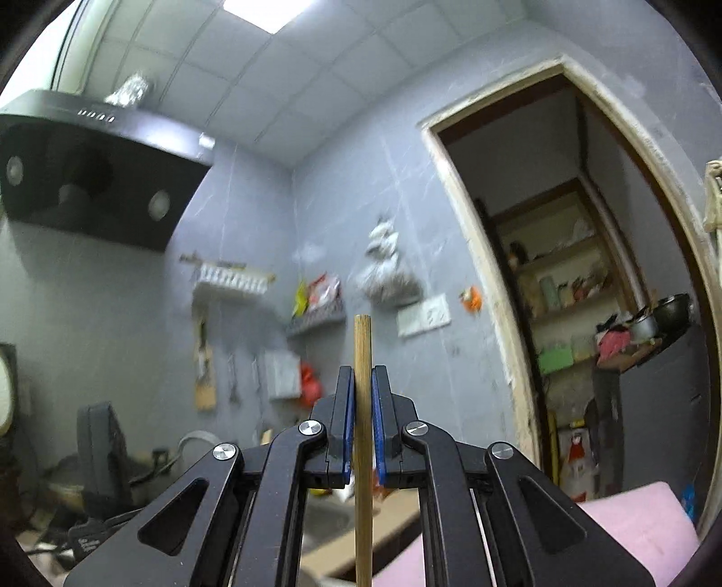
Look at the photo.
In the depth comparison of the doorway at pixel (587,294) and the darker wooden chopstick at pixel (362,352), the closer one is the darker wooden chopstick.
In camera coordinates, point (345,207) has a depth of 1120 mm.
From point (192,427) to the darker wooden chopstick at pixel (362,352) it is 824 mm.
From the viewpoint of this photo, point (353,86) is 1025 mm away.
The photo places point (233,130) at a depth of 1116 mm.
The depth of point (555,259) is 1610 mm.
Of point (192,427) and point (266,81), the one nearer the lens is point (192,427).
